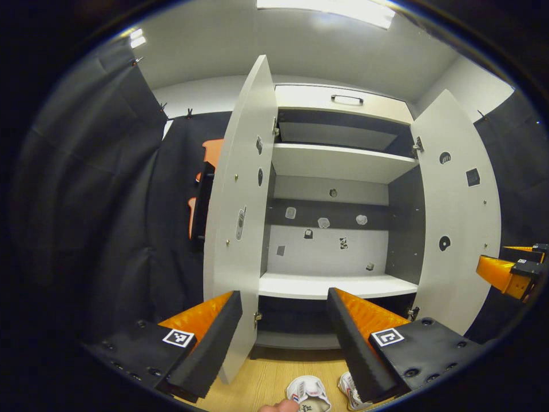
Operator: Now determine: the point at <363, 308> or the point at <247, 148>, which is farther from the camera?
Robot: The point at <247, 148>.
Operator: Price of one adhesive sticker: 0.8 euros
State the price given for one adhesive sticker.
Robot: One adhesive sticker costs 0.8 euros.
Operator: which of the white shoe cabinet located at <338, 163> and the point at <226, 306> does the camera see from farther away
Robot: The white shoe cabinet located at <338, 163>.
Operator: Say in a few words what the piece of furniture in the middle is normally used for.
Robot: Storing things
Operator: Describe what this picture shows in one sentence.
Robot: A wide-angle view shows an open white cabinet with mostly empty shelves, with black and orange gripper jaws in the foreground and dark curtains at the sides.
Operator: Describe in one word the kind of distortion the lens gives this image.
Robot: Fisheye
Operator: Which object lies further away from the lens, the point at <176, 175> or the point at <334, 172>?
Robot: The point at <176, 175>.
